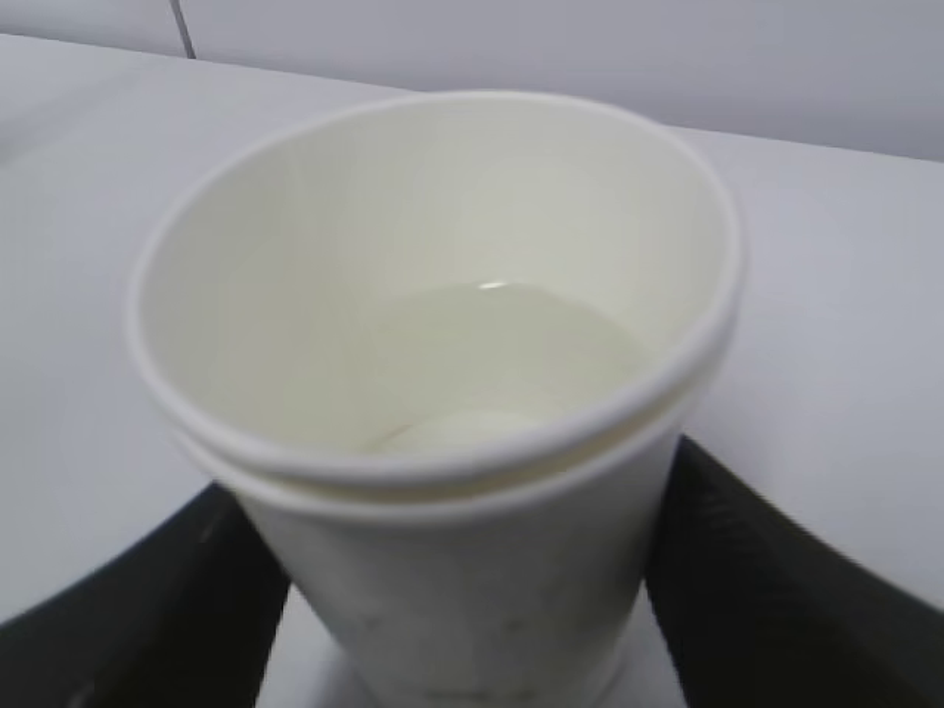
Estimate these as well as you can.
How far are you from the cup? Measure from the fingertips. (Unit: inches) 1.1
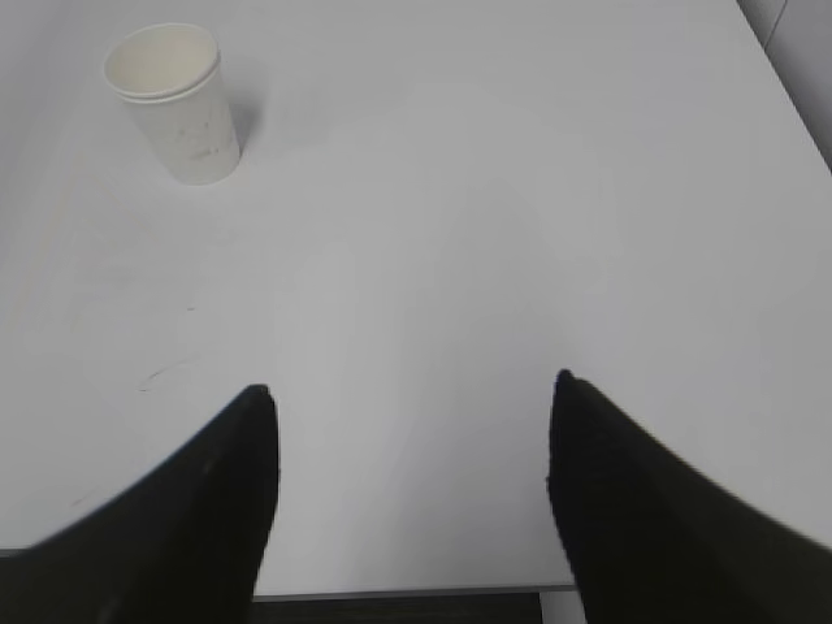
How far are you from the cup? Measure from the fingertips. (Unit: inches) 16.1
